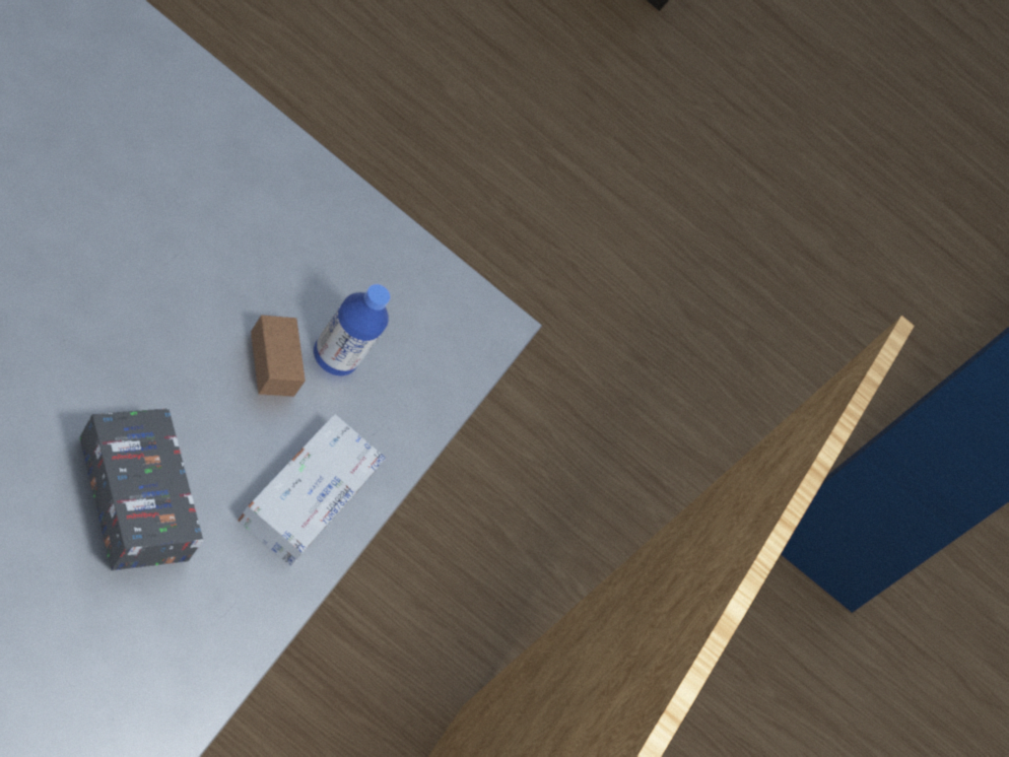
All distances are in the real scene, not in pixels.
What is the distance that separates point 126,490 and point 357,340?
0.37 m

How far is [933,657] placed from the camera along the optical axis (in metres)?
4.01

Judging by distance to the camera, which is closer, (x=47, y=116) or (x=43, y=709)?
(x=43, y=709)

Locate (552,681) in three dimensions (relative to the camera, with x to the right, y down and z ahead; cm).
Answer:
(6.8, 42.9, 279.5)

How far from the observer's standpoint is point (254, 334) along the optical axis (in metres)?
2.53

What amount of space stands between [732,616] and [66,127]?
3.647ft

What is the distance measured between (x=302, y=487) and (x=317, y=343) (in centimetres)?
23.1

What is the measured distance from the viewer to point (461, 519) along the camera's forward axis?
3683 mm

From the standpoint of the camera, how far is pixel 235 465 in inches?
96.07

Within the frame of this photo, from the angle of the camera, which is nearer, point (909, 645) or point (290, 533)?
point (290, 533)

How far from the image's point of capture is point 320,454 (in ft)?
8.04

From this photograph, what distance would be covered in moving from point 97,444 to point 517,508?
153.4cm

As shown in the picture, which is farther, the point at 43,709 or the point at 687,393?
the point at 687,393

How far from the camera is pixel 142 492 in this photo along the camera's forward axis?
2.30 m

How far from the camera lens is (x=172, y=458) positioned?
2.34m

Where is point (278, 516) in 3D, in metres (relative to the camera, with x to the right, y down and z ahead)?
(-0.273, 0.167, 2.380)

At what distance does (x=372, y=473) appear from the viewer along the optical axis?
249.7 cm
